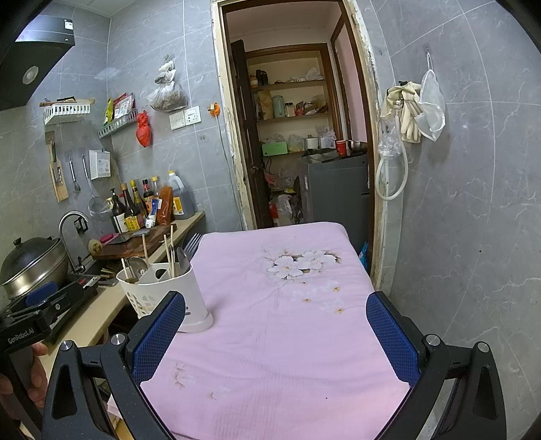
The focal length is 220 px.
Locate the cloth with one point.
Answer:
(283, 310)

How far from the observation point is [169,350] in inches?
12.42

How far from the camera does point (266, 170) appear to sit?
7.174 ft

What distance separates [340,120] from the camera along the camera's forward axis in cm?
195.0

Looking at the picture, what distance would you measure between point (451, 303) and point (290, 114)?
213.9cm

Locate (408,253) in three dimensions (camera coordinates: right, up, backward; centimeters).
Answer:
(73.1, -16.9, -96.4)

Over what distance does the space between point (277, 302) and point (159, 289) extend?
0.233 m

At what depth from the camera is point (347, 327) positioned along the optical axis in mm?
325

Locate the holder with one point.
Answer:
(164, 293)

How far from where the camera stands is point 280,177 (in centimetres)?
222.8

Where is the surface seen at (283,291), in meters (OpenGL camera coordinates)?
(0.027, -0.154, -0.449)

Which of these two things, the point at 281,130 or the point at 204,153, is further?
the point at 281,130

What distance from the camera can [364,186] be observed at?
138.3 centimetres

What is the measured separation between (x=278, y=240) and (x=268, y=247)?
0.045m

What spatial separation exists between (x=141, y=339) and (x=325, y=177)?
1.403m

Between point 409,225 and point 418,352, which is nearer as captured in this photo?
point 418,352

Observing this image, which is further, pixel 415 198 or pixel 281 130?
pixel 281 130

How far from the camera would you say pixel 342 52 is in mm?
1421

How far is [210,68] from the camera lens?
847mm
